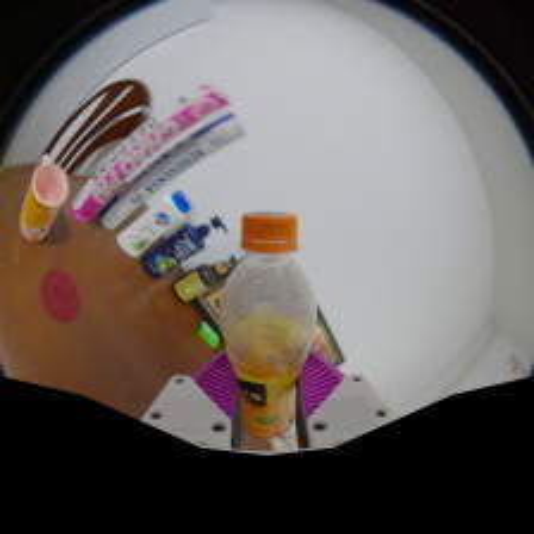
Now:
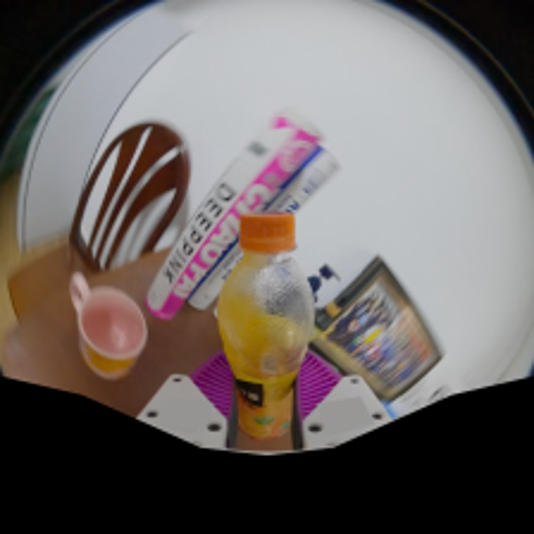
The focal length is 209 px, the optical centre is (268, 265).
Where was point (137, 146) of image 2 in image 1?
[117, 97]
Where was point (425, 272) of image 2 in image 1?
[326, 265]
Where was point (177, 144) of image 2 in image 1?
[145, 104]
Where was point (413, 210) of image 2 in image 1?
[323, 204]
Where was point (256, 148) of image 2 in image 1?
[181, 100]
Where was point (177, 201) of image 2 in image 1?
hidden
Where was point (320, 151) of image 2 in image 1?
[231, 116]
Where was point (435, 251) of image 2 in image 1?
[340, 247]
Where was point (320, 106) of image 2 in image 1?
[268, 101]
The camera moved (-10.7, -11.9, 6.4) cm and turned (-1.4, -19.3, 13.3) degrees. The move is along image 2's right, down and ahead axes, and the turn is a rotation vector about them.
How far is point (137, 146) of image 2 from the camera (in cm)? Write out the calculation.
In image 1: (117, 97)
Lens distortion: too large to triangulate
Depth ≈ 47.7 cm
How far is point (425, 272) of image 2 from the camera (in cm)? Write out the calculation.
In image 1: (326, 265)
Lens distortion: too large to triangulate
Depth ≈ 56.4 cm
